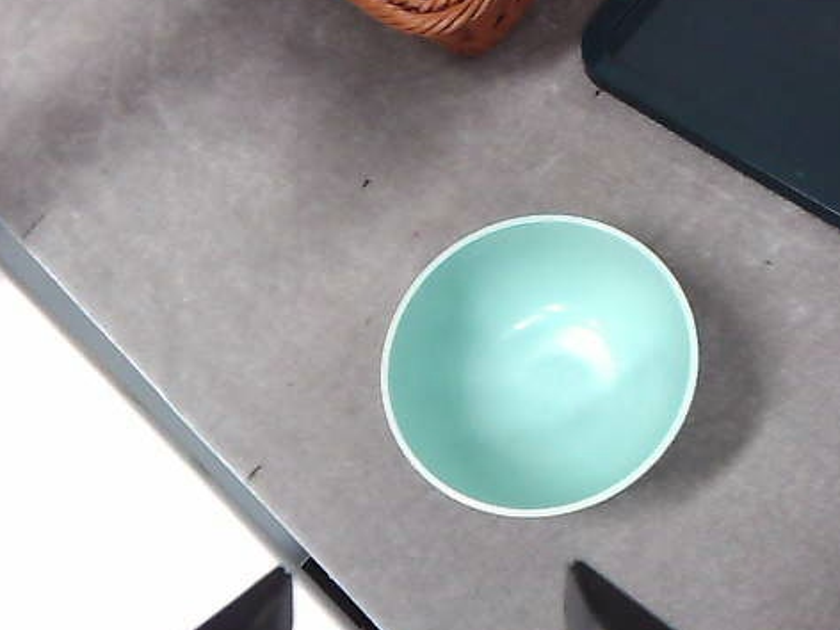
In the plane at right angles to the fingers, the tool must move to align with the basket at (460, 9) by 1.5 cm to the right and 10.3 cm up.
Taken left-right from the claw, the teal bowl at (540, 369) is located 5.0 cm to the right.
